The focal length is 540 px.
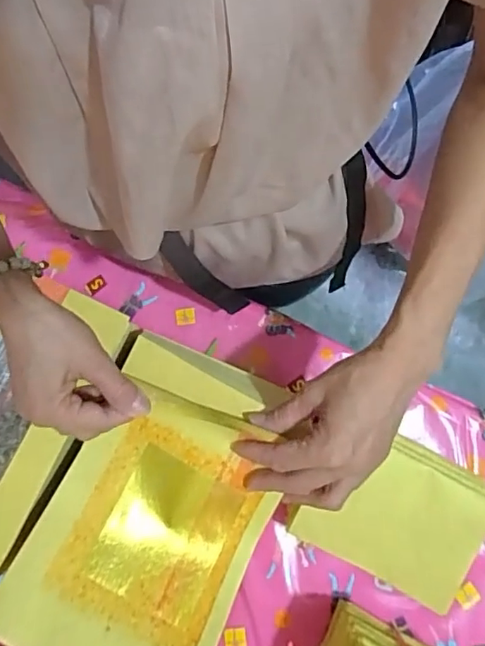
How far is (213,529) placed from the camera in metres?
0.459

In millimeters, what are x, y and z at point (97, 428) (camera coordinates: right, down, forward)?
(-105, 74, 412)

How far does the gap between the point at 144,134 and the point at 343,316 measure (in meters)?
1.129

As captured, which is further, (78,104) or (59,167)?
(59,167)

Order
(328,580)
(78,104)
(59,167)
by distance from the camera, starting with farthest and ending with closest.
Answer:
(328,580), (59,167), (78,104)

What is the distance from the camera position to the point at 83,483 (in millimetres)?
459

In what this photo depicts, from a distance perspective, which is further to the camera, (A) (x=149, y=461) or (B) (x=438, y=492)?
(B) (x=438, y=492)

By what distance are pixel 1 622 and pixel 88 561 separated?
0.065m

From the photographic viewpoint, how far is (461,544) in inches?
20.20

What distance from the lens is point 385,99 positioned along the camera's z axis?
11.46 inches

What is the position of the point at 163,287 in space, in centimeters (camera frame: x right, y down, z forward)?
(-8.8, -4.3, 60.3)

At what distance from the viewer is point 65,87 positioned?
25.4 centimetres

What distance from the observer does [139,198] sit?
0.277m

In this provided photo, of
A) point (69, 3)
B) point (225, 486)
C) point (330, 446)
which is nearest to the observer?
point (69, 3)

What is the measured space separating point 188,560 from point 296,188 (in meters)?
0.300

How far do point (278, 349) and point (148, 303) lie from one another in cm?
15.2

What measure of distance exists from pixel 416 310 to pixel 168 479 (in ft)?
0.781

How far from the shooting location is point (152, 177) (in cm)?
26.2

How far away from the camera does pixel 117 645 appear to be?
42.5cm

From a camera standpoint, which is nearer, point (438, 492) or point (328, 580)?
point (438, 492)

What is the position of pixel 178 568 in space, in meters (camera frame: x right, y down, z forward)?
(-0.049, 0.185, 0.452)

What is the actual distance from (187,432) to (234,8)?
0.332 meters

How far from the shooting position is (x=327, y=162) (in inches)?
13.61
